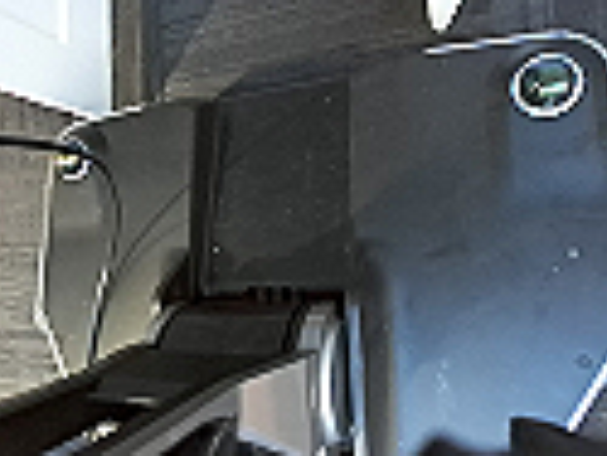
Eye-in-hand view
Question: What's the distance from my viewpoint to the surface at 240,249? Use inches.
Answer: It's 19.3 in away.

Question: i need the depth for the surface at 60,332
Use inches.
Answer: Roughly 21.0 in.

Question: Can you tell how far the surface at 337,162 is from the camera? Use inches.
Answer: Its depth is about 18.6 in.

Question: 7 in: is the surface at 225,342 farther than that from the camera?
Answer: Yep.

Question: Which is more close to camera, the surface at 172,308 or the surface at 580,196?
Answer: That's the surface at 580,196.

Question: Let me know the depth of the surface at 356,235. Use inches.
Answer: Close to 16.4 in.

